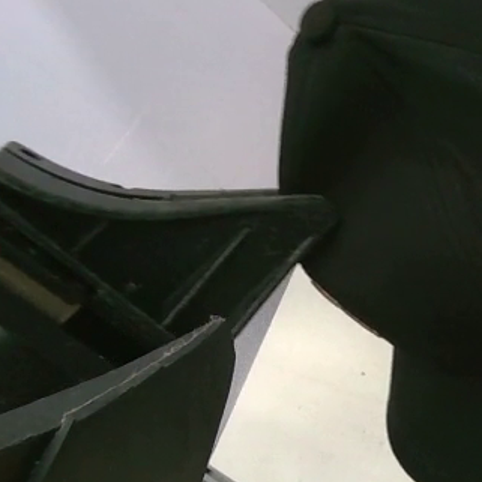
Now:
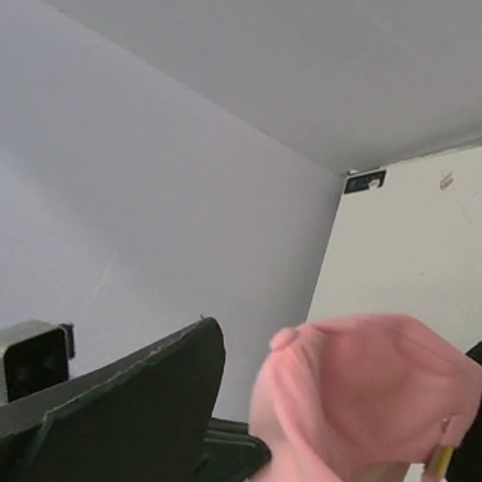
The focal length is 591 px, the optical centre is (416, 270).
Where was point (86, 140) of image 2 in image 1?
[120, 1]
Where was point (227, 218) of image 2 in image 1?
[248, 114]
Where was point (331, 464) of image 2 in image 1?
hidden
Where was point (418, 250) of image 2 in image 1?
hidden
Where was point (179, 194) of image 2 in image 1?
[205, 78]
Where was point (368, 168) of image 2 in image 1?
hidden
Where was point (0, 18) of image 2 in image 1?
out of view
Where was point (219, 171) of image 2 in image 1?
[248, 65]
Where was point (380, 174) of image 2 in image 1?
hidden
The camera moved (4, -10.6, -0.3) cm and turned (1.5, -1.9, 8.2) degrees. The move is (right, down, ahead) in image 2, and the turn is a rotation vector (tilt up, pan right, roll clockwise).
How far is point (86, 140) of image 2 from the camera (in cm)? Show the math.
Same point in image 1: (120, 1)
Lens distortion: small
Without the rotation = (120, 1) rotated by (-1.5, 1.9, -8.2) degrees = (114, 66)
Parallax in y = 66 − 140 = -74 px
Pixels from centre = 66 − 270 = -204 px
Depth = (focal length × move down − pixels from centre × move ahead) / parallax = (591 × (-10.6) − (-204) × (-0.3)) / (-74) = (-6264.6 − 61.2) / (-74) = -6325.8 / (-74) = 85.5 cm
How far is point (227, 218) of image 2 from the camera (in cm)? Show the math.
Same point in image 1: (248, 114)
Lens distortion: small
Without the rotation = (248, 114) rotated by (-1.5, 1.9, -8.2) degrees = (251, 155)
Parallax in y = 155 − 218 = -63 px
Pixels from centre = 155 − 270 = -115 px
Depth = (focal length × move down − pixels from centre × move ahead) / parallax = (591 × (-10.6) − (-115) × (-0.3)) / (-63) = (-6264.6 − 34.5) / (-63) = -6299.1 / (-63) = 100.0 cm
